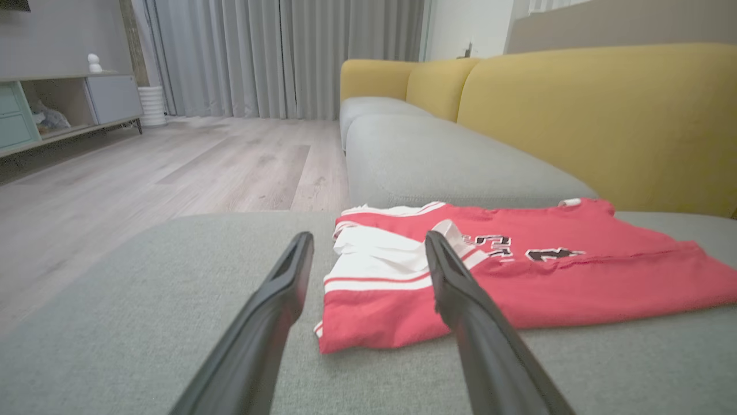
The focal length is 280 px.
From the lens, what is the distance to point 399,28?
3.139 metres

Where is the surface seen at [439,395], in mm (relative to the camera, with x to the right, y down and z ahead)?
(43, 108, 169)

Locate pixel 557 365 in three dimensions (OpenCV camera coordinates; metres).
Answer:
(0.130, 0.100, 0.187)

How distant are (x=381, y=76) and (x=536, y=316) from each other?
269.3cm

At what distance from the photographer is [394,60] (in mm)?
3267

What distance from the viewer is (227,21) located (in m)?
2.897

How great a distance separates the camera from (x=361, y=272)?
23.4 cm

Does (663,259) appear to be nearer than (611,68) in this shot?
Yes

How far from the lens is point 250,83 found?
3203 millimetres

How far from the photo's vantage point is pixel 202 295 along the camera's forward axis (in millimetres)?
240

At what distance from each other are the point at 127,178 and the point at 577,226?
1.897 meters

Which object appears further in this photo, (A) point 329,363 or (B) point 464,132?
(B) point 464,132

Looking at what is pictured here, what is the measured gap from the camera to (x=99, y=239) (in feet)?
3.098

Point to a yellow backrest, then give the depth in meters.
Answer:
(576, 116), 0.772 meters

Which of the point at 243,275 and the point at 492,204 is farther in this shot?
the point at 492,204

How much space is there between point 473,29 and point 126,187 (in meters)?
2.374

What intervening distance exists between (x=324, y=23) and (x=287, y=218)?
11.195 ft

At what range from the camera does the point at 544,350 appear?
196 mm
